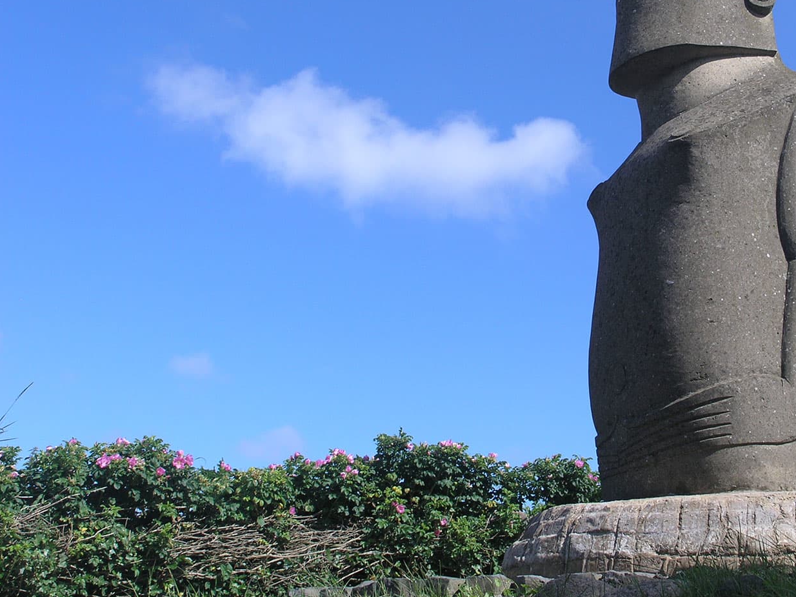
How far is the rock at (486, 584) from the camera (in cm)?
627.3
